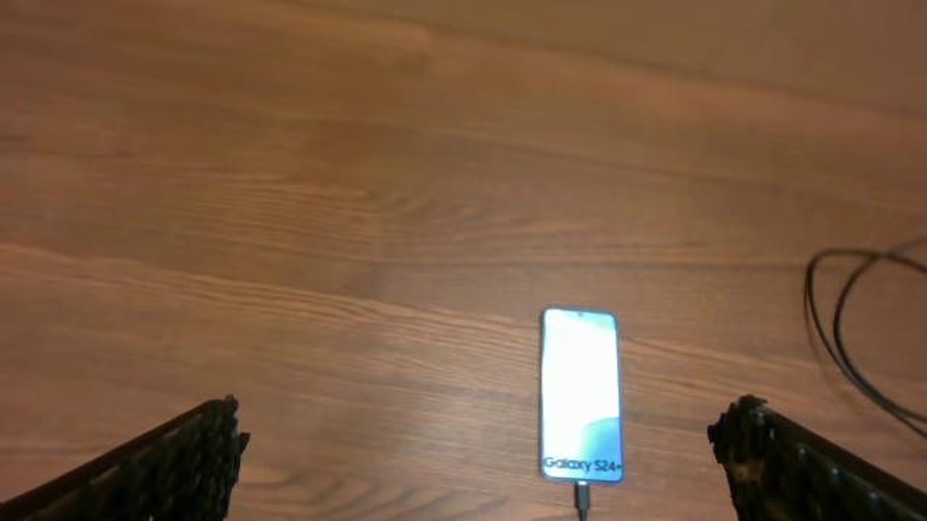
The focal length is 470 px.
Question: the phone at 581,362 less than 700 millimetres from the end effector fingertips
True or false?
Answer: true

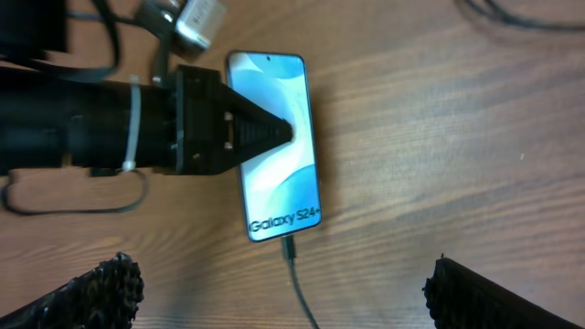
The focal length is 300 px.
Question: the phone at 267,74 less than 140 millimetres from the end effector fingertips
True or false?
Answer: false

